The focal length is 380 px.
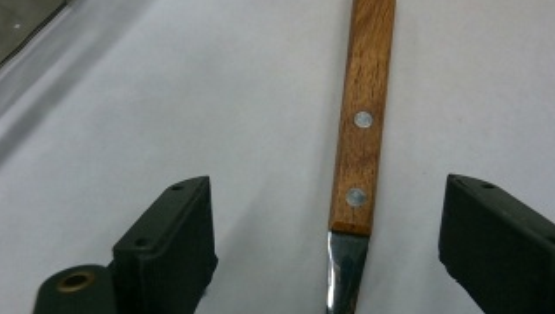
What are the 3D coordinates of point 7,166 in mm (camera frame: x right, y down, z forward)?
(-91, 3, 132)

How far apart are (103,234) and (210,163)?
4.1 cm

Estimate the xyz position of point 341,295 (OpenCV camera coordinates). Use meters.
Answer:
(0.018, 0.040, 0.107)

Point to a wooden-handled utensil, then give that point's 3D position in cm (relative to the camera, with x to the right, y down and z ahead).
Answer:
[362, 131], at (2.8, -0.8, 12.3)

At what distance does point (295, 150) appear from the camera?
13.3 centimetres

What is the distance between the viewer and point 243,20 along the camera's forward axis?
0.499ft

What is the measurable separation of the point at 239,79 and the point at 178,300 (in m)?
0.090

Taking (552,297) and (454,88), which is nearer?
(552,297)

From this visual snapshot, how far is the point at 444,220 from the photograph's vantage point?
0.305ft

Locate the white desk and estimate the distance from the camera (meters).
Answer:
(540, 70), 0.142 meters

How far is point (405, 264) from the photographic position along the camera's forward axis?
0.389 feet

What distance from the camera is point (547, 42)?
14.7 cm

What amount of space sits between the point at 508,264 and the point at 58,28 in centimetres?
16.7

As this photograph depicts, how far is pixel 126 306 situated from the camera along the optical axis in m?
0.064

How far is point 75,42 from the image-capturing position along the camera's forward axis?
0.149 m

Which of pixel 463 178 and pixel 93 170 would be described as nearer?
pixel 463 178

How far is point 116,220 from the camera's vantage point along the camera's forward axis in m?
0.125

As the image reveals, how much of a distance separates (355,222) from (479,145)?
2.29 inches
